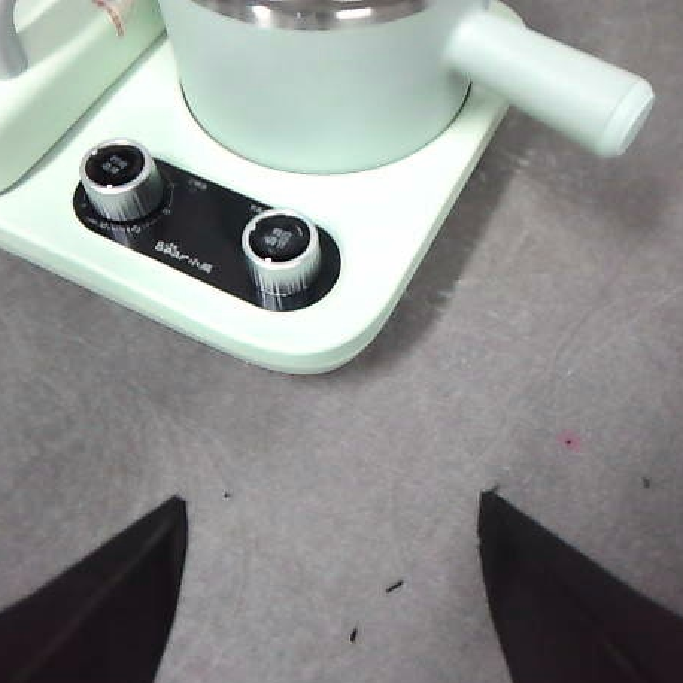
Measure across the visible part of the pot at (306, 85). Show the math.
Real span ≈ 20.5 cm
Edge pixels: (182, 86), (649, 86)
Span in the image = 649 − 182 = 467 px
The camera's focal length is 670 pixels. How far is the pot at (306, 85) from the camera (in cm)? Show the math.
Depth = focal length × real span ÷ span in the image = 670 × 20.5 ÷ 467 = 29.4 cm
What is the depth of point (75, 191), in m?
0.32
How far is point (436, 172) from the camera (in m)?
0.33
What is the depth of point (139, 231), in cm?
31.2
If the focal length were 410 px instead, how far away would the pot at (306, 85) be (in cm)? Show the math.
Depth = focal length × real span ÷ span in the image = 410 × 20.5 ÷ 467 = 18.0 cm
